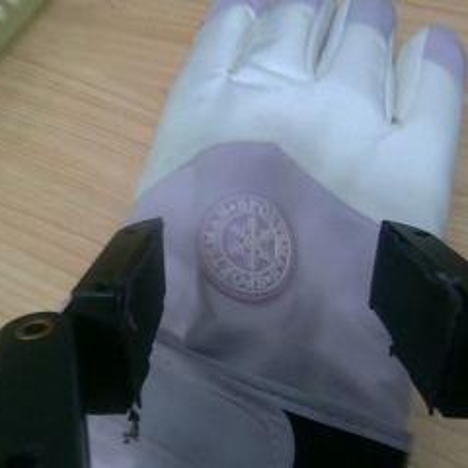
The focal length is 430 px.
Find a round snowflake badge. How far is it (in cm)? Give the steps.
Position in the image: (244, 244)
Opposite edges: (232, 199), (261, 299)
Span in pixels = √((261 − 232)² + (299 − 199)²) = 104 px
True span ≈ 2.9 cm
Distance = focal length × true span / span in pixels = 430 × 2.9 / 104 = 12.0 cm
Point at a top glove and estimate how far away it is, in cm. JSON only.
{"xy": [303, 147], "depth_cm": 13.0}
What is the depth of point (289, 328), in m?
0.111
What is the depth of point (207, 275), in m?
0.105
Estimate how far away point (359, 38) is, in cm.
15.2
